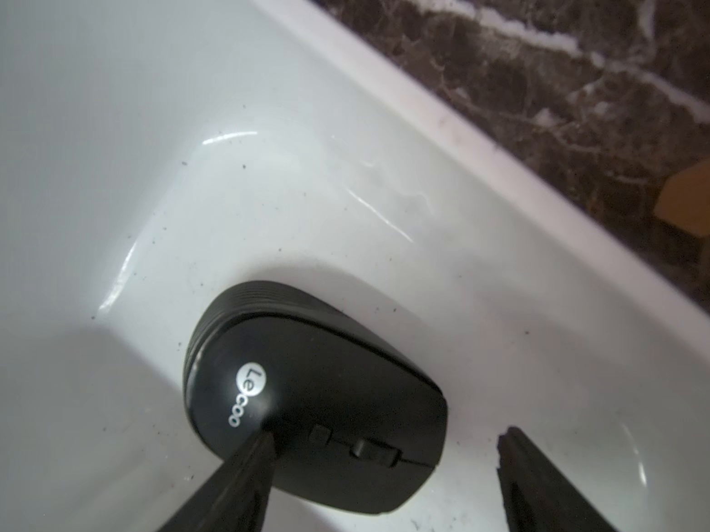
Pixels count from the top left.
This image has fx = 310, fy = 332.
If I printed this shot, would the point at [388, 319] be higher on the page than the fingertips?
Yes.
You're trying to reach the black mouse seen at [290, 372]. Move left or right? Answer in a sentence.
Relative to my fingers, the black mouse is on my left.
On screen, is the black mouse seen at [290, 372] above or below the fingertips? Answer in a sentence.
In the photo, the black mouse seen at [290, 372] is above the fingertips.
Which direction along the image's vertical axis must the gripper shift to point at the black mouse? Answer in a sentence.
For the jaws to point directly at the black mouse, the camera frame direction is up.
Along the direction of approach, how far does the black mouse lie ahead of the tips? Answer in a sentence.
The forward offset of the black mouse from the gripper's fingertips along the gripper's axis is 1.1 cm.
